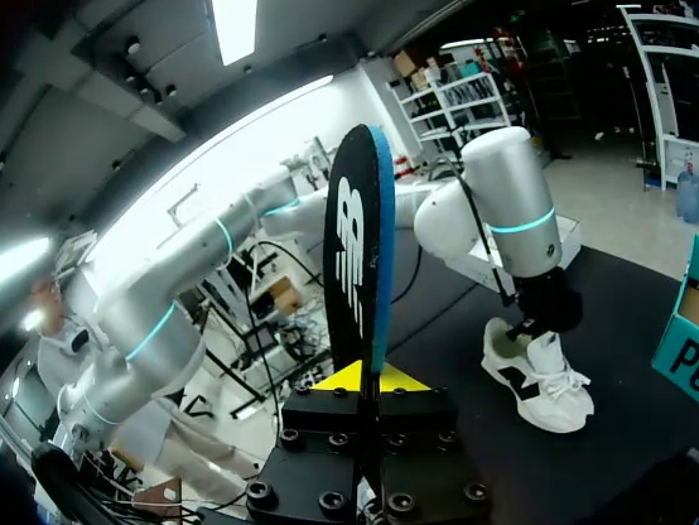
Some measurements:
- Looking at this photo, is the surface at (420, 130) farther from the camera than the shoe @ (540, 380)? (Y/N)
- Y
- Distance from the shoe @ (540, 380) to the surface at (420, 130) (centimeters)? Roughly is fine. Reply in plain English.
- The straight-line distance between the surface at (420, 130) and the shoe @ (540, 380) is 539 cm.
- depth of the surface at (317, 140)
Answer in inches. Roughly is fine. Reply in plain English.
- From the lens, the surface at (317, 140) is about 61 in away.
